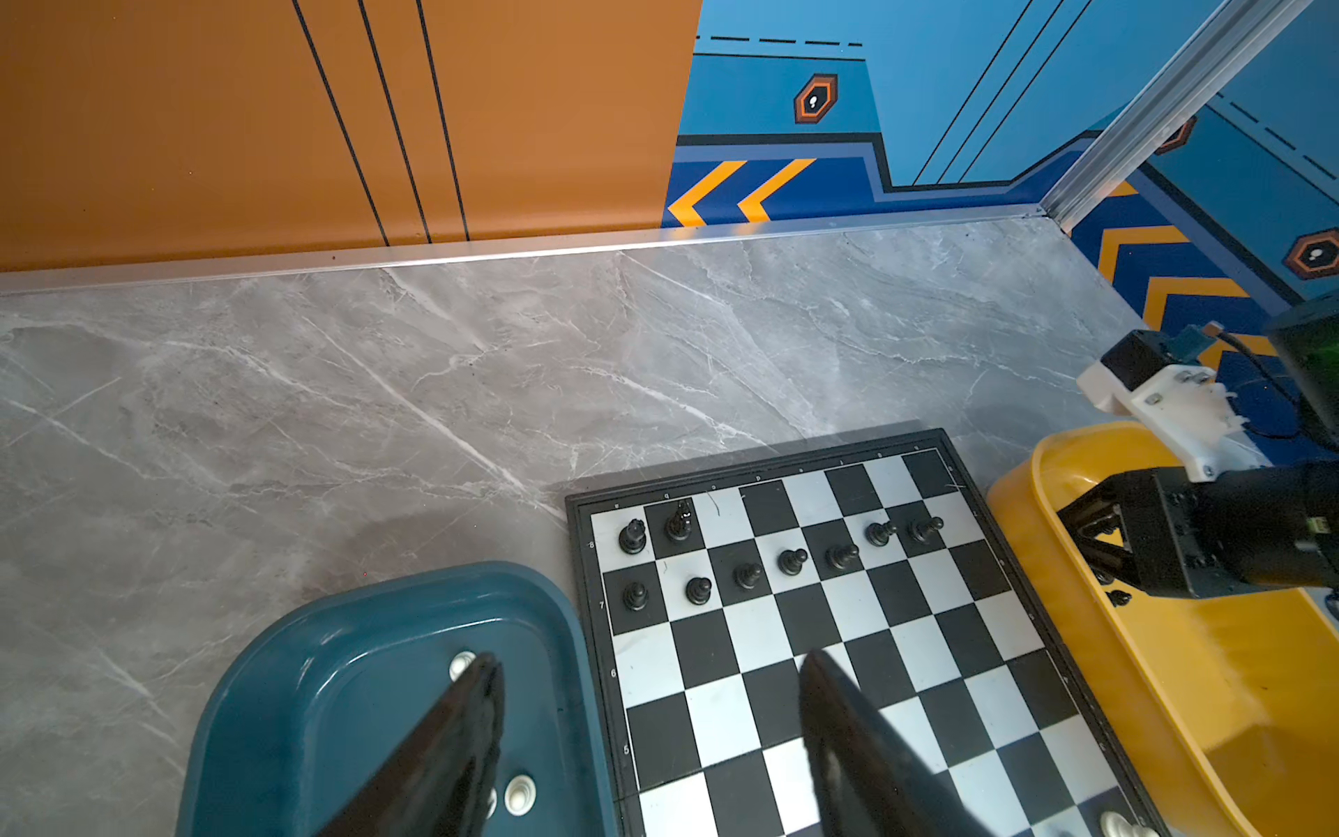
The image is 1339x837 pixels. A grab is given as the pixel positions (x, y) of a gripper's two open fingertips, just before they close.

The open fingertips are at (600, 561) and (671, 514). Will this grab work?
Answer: No

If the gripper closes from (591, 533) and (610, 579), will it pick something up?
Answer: No

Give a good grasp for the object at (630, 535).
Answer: [[629, 500], [637, 577]]

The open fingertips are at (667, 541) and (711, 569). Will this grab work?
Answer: No

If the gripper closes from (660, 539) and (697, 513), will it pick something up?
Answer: Yes

